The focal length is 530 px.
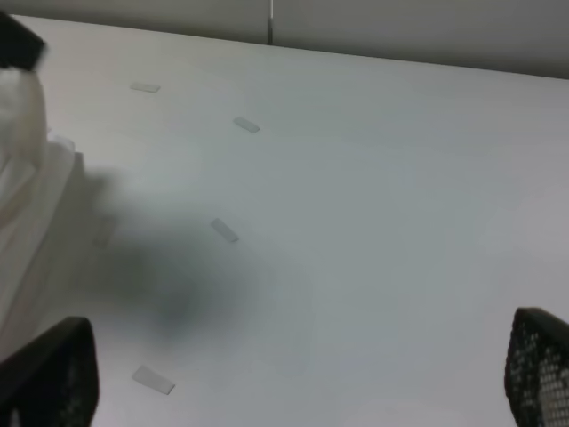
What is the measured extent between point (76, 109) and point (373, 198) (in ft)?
1.027

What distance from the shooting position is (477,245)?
44.5cm

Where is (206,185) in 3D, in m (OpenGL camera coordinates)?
(-0.068, 0.028, -0.479)

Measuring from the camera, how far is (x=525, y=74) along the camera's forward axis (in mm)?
664

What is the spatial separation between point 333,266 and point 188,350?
0.130 m

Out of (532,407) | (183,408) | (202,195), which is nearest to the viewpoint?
(532,407)

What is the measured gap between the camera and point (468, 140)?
0.542 meters

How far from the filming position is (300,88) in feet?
1.958

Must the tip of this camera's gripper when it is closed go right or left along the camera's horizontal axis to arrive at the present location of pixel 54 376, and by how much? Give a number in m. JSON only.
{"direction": "left", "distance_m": 0.047}

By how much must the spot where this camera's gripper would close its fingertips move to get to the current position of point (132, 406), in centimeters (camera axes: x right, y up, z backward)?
(-9.9, -8.8, -21.9)

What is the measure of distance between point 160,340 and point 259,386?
7.5 cm

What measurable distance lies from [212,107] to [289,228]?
188 millimetres

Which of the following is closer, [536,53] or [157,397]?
[157,397]

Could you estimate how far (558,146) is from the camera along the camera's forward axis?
54.0 centimetres

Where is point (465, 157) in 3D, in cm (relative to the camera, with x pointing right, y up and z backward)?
(17.8, 5.8, -52.5)

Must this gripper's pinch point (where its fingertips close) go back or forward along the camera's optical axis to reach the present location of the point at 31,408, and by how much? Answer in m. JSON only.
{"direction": "back", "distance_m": 0.026}

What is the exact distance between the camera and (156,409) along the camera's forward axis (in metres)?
0.339

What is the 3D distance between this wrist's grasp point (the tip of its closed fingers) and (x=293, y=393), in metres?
0.245

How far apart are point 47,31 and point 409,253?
51.8cm

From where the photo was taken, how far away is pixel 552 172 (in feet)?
1.680

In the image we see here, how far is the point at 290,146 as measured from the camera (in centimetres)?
52.7

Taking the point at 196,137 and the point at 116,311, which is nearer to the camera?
the point at 116,311

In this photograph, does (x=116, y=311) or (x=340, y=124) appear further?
(x=340, y=124)

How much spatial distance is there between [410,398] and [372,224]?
0.153 m

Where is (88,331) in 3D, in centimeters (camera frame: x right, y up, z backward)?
(-4.2, -2.5, -11.7)

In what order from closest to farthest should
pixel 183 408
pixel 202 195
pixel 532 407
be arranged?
pixel 532 407 < pixel 183 408 < pixel 202 195

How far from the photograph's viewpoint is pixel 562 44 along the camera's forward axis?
2.065ft
